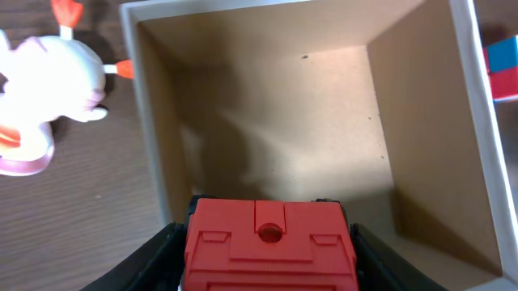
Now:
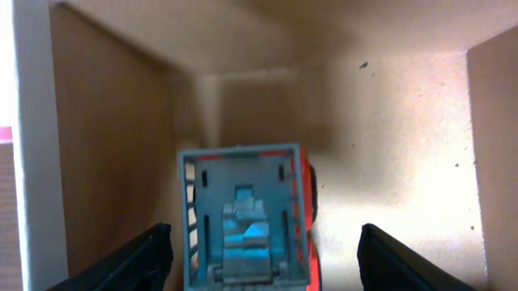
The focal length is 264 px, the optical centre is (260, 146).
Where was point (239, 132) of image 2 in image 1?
[215, 137]
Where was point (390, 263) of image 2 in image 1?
on the gripper
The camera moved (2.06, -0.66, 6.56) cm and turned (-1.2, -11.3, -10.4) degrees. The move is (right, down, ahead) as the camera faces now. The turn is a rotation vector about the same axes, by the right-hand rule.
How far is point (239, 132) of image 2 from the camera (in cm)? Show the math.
Same point in image 1: (215, 137)
Lens distortion: small
Without the rotation = (215, 137) rotated by (1.2, 11.3, 10.4) degrees = (270, 128)
Shift in x = 270 − 239 = 31 px
Pixels from centre = 270 − 260 = 10 px
Depth = (focal length × move right − pixels from centre × move ahead) ÷ shift = (264 × 2.06 − 10 × 6.56) ÷ 31 = (543.84 − 65.6) ÷ 31 = 478.24 ÷ 31 = 15.4 cm
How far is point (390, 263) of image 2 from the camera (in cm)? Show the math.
Same point in image 1: it moves with the camera, so can't triangulate
Depth by eye ≈ 6.8 cm
